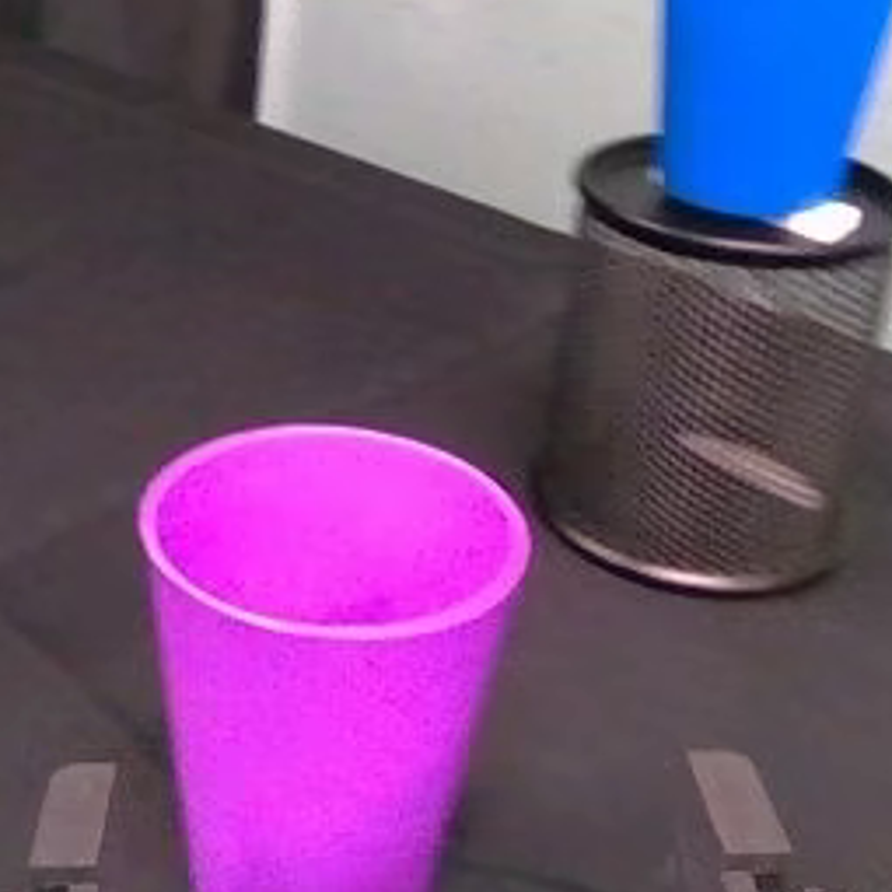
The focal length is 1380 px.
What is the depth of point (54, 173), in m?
0.633
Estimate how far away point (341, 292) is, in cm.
53.1
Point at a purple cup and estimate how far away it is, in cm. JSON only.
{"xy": [337, 564], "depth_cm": 26.3}
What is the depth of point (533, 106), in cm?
95.8
